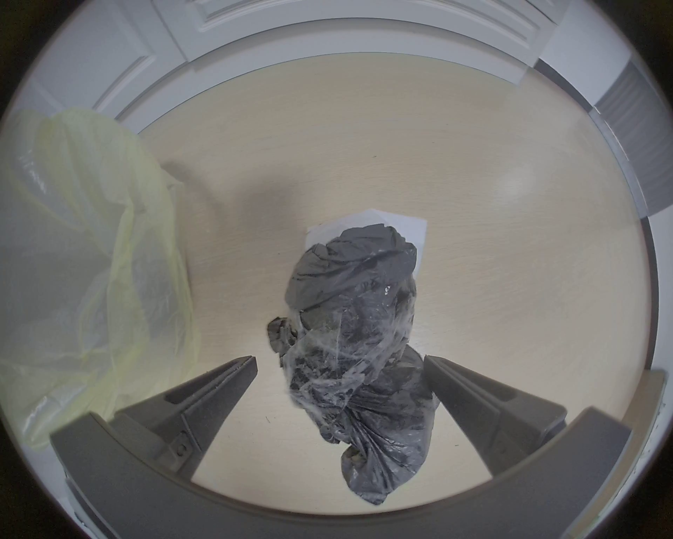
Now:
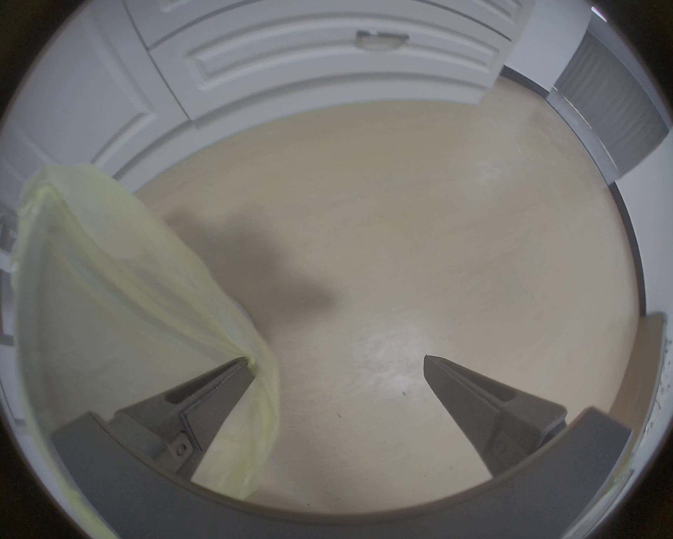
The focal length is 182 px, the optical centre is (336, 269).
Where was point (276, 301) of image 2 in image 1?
[215, 248]
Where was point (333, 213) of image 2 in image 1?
[311, 148]
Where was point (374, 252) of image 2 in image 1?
[355, 198]
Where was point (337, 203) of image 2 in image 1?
[319, 137]
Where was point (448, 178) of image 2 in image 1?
[475, 135]
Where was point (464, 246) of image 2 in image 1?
[490, 219]
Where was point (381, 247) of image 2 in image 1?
[366, 194]
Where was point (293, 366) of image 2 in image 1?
[216, 337]
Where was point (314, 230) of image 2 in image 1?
[281, 165]
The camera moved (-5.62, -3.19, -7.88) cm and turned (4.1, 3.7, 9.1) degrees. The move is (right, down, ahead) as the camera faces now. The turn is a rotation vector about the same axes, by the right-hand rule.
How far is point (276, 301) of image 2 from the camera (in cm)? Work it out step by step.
In image 1: (215, 248)
Lens distortion: too large to triangulate
Estimated depth ≈ 23.8 cm
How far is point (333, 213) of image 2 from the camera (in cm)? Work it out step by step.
In image 1: (311, 148)
Lens distortion: too large to triangulate
Estimated depth ≈ 26.4 cm
